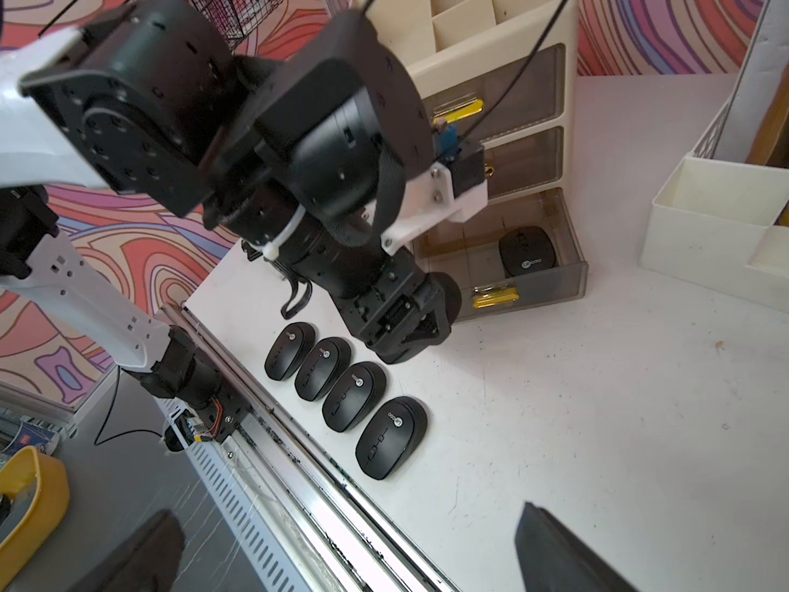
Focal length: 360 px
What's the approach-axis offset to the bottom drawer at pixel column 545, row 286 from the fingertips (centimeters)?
32.6
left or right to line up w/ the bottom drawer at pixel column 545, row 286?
right
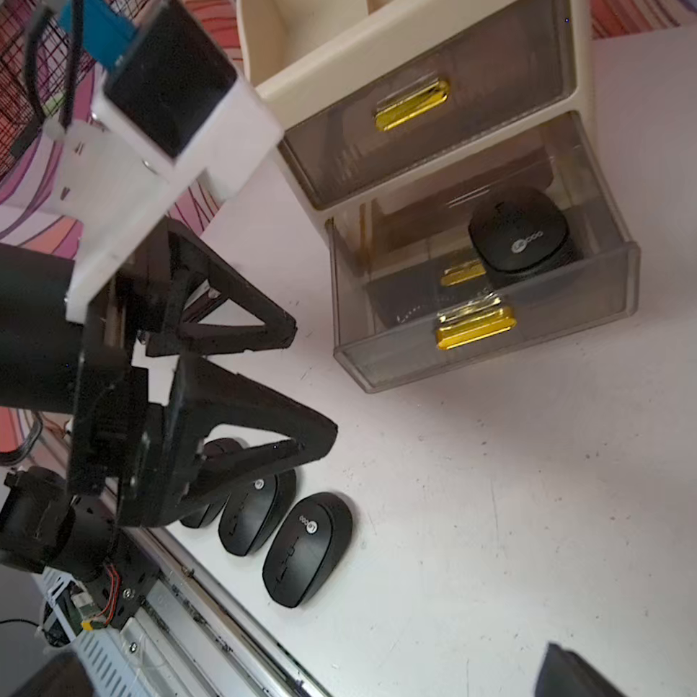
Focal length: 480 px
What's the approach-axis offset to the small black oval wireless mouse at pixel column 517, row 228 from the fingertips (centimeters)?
30.8
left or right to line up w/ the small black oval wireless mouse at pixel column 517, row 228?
right
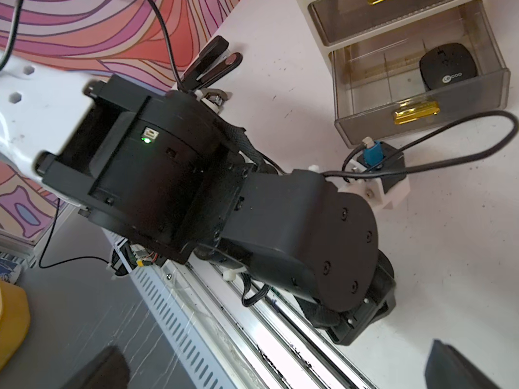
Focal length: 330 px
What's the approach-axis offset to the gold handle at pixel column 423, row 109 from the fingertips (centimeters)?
32.2
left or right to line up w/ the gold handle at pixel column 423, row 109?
right
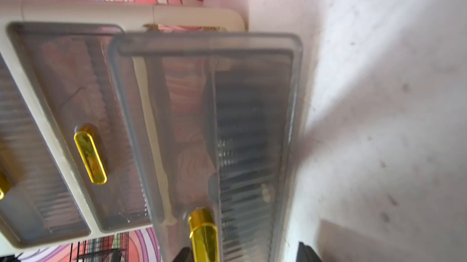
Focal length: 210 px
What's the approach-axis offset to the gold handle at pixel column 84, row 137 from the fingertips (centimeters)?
9.6
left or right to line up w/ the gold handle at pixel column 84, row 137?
left
